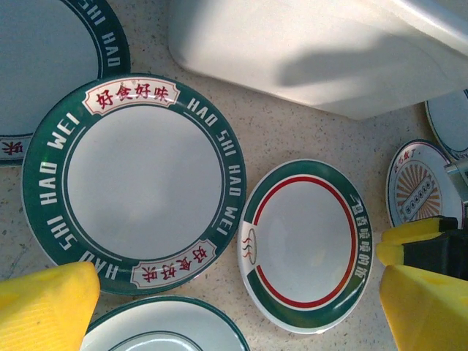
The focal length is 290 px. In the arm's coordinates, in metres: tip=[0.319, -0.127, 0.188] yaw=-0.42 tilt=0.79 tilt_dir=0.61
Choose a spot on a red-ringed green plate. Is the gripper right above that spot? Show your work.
Red-ringed green plate: at (306, 244)
Spot straight below the gripper: (146, 246)
Offset right in the picture: about 0.172 m
Offset up in the picture: about -0.001 m
Picture right, in the arm's axes = (cos(yaw), sin(yaw)) = (cos(-0.42), sin(-0.42)) = (0.913, -0.408)
Picture up, in the arm's axes = (-sin(yaw), cos(yaw)) = (0.408, 0.913)
Move = offset right * picture right + offset up * picture up = 0.172 * (0.913, -0.408) + (-0.001) * (0.408, 0.913) = (0.157, -0.071) m
Goal = tip + move = (0.319, -0.127) + (0.157, -0.071) = (0.476, -0.198) m
Length of the move = sqrt(0.157^2 + (-0.071)^2) = 0.172 m
Lined up (within 0.02 m)? 0.172 >= 0.02, so no
